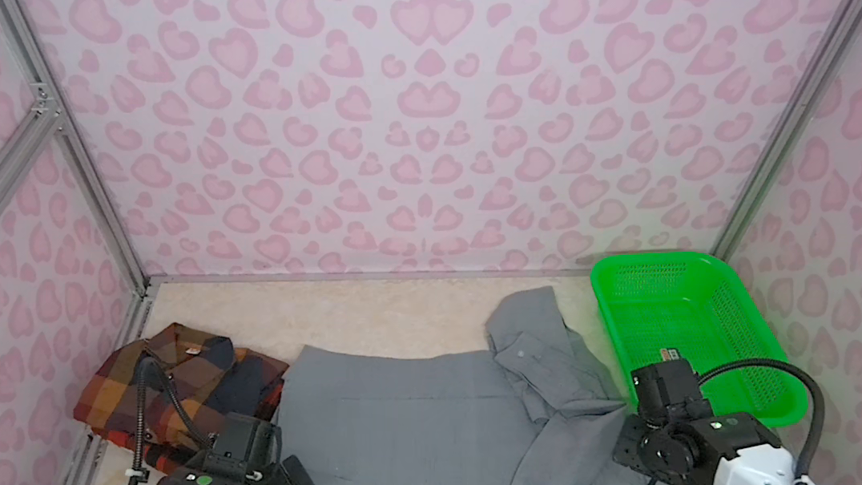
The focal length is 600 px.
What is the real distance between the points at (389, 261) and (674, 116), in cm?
57.8
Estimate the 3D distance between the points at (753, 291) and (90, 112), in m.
1.225
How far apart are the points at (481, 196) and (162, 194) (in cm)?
59.2
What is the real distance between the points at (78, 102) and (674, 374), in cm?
96.4
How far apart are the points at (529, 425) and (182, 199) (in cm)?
74.7
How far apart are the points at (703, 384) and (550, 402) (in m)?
0.287
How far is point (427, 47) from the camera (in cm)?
91.9
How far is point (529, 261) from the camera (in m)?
1.251
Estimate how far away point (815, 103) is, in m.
0.947
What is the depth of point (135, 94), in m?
0.963
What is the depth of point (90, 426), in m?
0.965
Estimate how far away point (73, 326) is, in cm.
104.3
